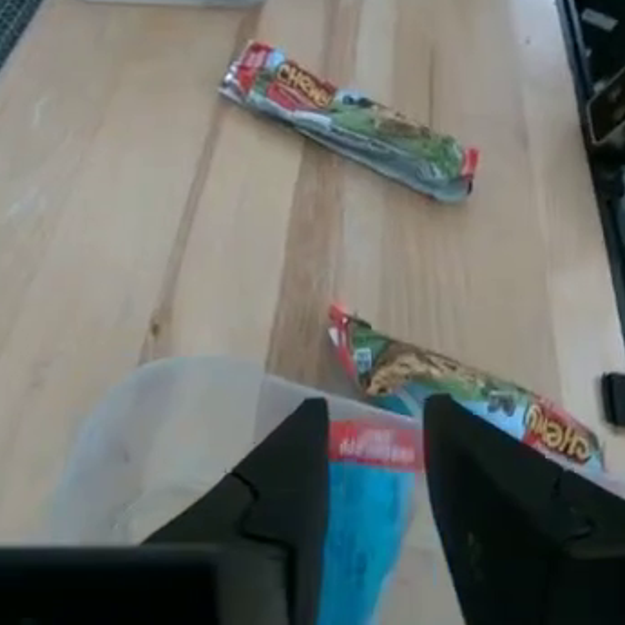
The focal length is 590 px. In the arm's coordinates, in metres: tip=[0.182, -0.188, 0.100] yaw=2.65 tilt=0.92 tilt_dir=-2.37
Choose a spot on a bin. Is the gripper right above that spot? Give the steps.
Bin: pixel (169, 441)
Where the gripper would land: (228, 515)
Error right in the image ≈ -0.022 m
Error up in the image ≈ 0.024 m
Image right, in the arm's axes = (cos(yaw), sin(yaw)) = (cos(2.65), sin(2.65)) = (-0.882, 0.472)
Image up, in the arm's axes = (-sin(yaw), cos(yaw)) = (-0.472, -0.882)
Move = error right × image right + error up × image up = -0.022 × (-0.882, 0.472) + 0.024 × (-0.472, -0.882) = (0.008, -0.032) m
Target = tip + move = (0.182, -0.188) + (0.008, -0.032) = (0.190, -0.220) m
Distance to move = √(0.008² + (-0.032)²) = 0.033 m
Lined up (within 0.02 m)? 0.033 ≥ 0.02, so no
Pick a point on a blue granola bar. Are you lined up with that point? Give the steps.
Blue granola bar: pixel (366, 511)
Where the gripper would land: (228, 515)
Error right in the image ≈ 0.015 m
Error up in the image ≈ -0.010 m
Image right, in the arm's axes = (cos(yaw), sin(yaw)) = (cos(2.65), sin(2.65)) = (-0.882, 0.472)
Image up, in the arm's axes = (-sin(yaw), cos(yaw)) = (-0.472, -0.882)
Move = error right × image right + error up × image up = 0.015 × (-0.882, 0.472) + (-0.010) × (-0.472, -0.882) = (-0.009, 0.016) m
Target = tip + move = (0.182, -0.188) + (-0.009, 0.016) = (0.173, -0.172) m
Distance to move = √((-0.009)² + 0.016²) = 0.018 m
Lined up (within 0.02 m)? 0.018 < 0.02, so yes
